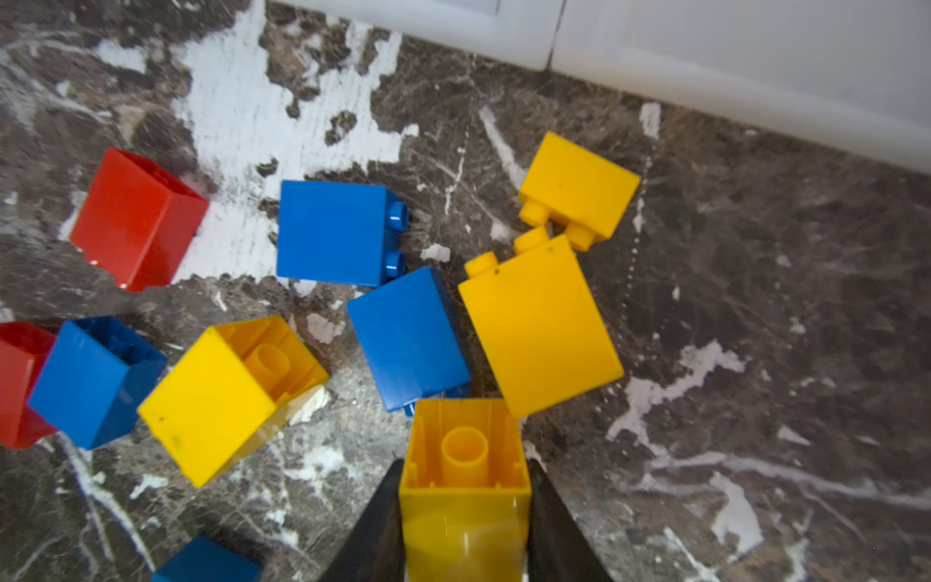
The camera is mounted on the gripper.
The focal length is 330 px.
(1) Pick the yellow brick seen at (577, 190) as your reference: is the small solid-blue studded plastic brick seen at (341, 223) to the left or to the right in the frame?
A. right B. left
Solution: B
(2) With respect to the yellow lego seen at (247, 374), is the yellow brick seen at (577, 190) on the right or the left as seen in the photo?
A. right B. left
Solution: A
(3) With the yellow lego seen at (247, 374) as the reference, is the yellow brick seen at (577, 190) down or up on screen?
A. down B. up
Solution: B
(4) So the gripper opens to 56 mm. Is the small solid-blue studded plastic brick seen at (341, 223) narrow enough for it?
A. Yes B. No
Solution: A
